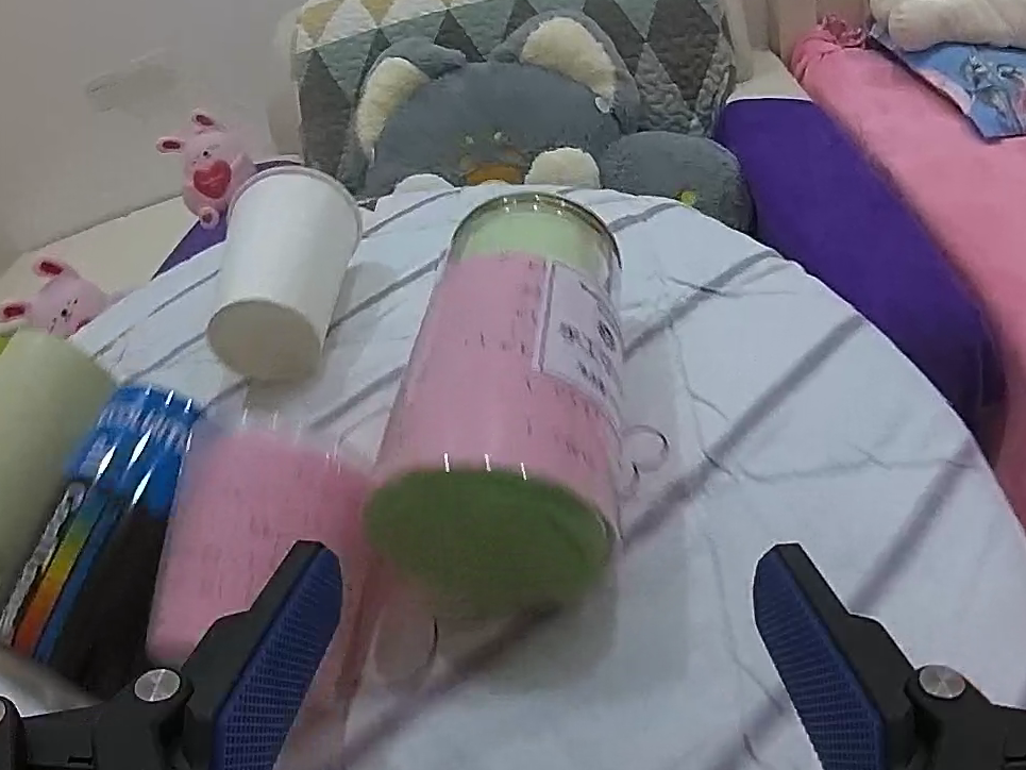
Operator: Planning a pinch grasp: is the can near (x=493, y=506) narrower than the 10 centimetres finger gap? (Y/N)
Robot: Y
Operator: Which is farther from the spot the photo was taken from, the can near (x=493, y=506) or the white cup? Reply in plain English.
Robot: The farther one is the white cup.
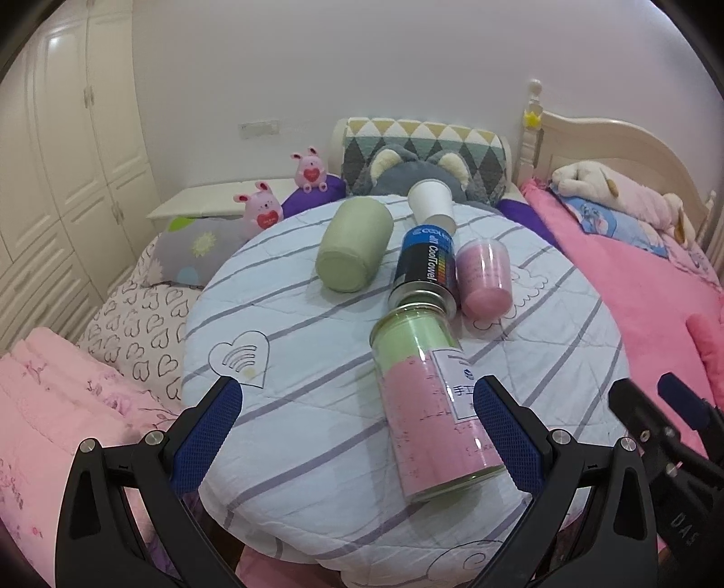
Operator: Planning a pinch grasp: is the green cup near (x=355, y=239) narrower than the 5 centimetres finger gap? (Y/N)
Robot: N
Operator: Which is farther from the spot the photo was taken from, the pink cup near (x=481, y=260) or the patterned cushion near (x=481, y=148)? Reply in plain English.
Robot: The farther one is the patterned cushion.
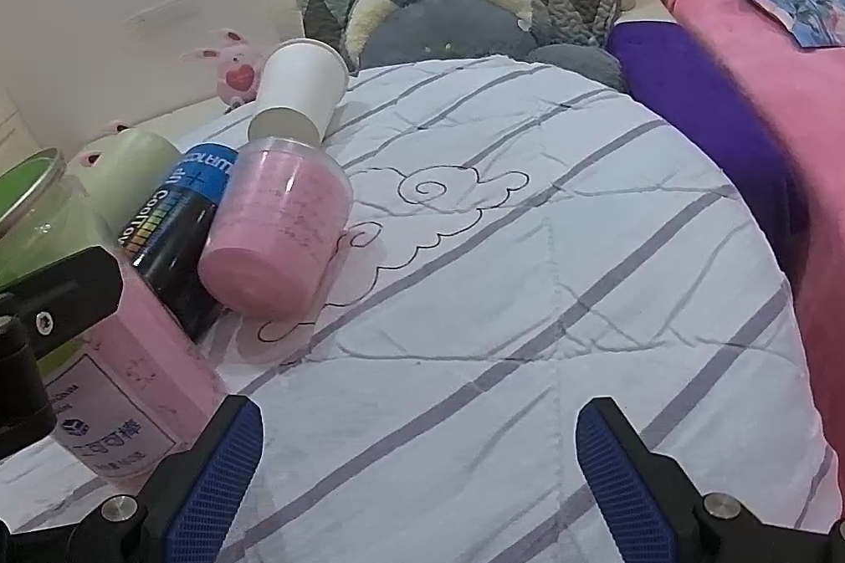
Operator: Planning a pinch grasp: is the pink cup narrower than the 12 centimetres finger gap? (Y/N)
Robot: Y
